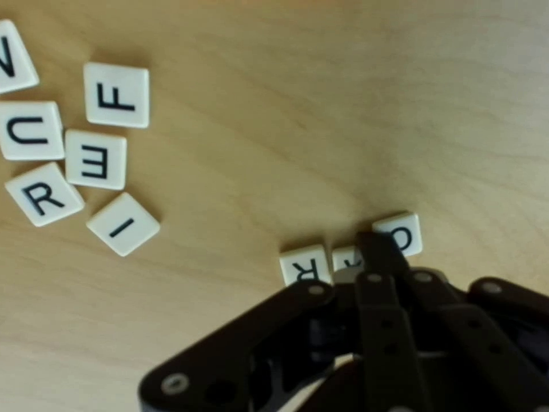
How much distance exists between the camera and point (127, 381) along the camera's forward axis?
191 millimetres

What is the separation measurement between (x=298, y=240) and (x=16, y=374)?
13.3 cm

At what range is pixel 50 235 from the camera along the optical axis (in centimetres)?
15.9

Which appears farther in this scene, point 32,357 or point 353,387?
point 32,357

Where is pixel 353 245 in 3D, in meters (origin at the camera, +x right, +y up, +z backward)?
(0.033, -0.016, -0.172)

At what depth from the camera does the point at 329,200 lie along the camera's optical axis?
16.3cm

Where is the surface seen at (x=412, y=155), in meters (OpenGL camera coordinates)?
(0.053, 0.019, -0.158)

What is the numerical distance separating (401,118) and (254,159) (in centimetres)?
5.6

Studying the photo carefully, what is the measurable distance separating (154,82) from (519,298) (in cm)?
12.8

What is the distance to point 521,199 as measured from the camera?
0.557 feet

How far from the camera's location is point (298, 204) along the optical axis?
0.162 metres

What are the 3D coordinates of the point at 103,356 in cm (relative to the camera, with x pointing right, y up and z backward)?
(-7.3, -6.5, -18.4)

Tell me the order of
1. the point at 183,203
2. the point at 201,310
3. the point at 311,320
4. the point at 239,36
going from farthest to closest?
the point at 201,310
the point at 183,203
the point at 239,36
the point at 311,320

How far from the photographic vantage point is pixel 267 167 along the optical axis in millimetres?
155

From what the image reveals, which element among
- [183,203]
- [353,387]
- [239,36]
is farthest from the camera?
[183,203]

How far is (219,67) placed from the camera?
140 mm

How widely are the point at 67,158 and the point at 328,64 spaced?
9.2cm

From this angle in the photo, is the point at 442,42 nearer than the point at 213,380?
No

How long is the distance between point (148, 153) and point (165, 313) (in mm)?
69

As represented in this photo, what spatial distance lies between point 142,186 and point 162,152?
15 millimetres

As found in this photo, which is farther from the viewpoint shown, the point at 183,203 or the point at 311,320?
the point at 183,203

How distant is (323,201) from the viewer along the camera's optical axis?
163 millimetres

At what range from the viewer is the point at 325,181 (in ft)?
0.523
